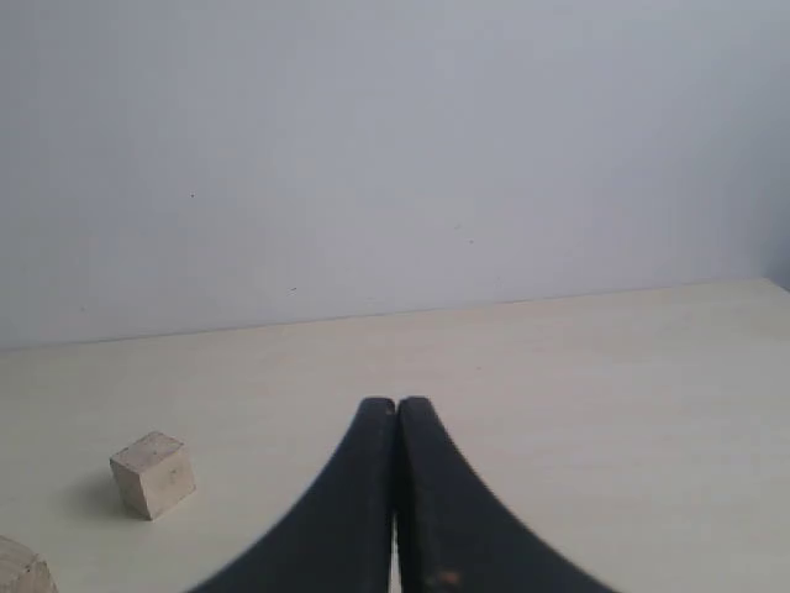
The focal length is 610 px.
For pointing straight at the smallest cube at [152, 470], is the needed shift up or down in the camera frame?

Down

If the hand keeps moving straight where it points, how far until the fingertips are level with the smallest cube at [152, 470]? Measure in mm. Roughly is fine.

248 mm

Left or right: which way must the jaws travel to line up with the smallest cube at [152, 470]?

Left

